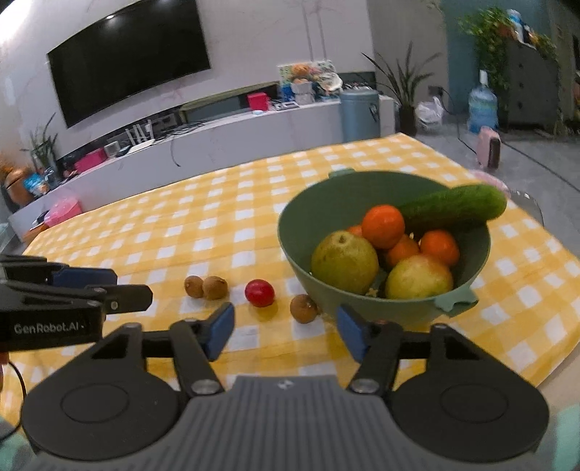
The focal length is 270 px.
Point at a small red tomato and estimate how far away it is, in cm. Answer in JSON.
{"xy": [258, 291], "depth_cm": 27.0}
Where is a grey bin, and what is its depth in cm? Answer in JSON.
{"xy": [359, 103], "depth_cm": 141.7}
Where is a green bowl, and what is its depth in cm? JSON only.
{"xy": [333, 205], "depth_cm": 31.1}
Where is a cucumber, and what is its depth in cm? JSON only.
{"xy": [462, 205], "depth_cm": 19.7}
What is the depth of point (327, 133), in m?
1.732
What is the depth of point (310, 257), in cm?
28.1
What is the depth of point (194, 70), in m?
1.472
